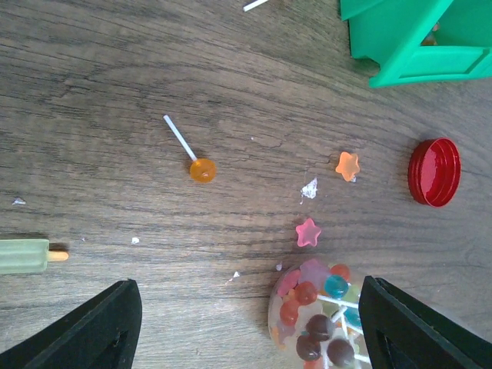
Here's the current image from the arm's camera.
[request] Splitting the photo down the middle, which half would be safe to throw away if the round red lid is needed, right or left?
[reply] left
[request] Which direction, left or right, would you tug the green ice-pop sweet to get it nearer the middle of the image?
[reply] right
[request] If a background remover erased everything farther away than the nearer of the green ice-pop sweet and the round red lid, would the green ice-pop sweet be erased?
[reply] no
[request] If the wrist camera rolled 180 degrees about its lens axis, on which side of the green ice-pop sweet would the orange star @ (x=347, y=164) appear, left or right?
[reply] left
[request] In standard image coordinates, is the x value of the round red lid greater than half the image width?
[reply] yes
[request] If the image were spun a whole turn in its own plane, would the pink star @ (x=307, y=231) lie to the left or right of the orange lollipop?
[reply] right
